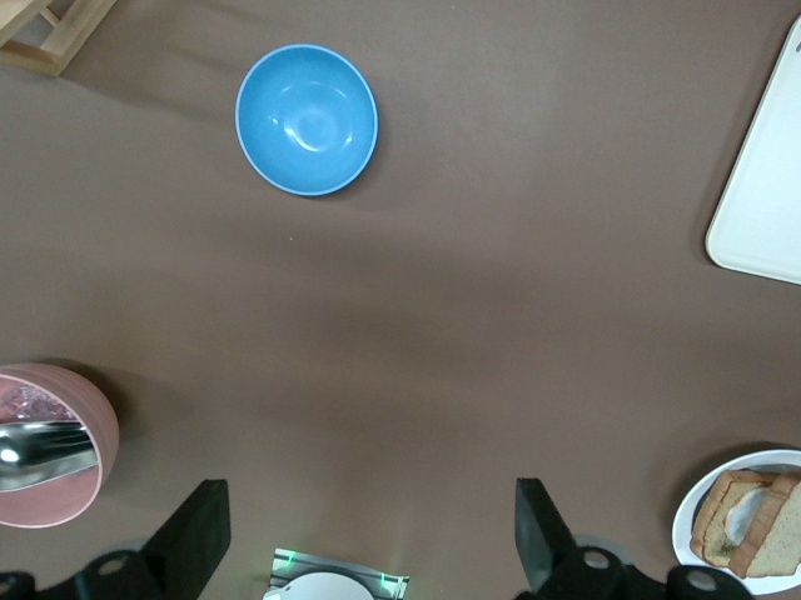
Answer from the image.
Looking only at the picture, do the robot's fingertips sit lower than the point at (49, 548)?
no
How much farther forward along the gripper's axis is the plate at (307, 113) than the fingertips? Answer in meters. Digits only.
0.339
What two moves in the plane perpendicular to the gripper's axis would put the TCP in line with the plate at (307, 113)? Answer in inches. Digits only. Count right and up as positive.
-3.4, 8.9
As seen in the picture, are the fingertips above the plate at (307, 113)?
no
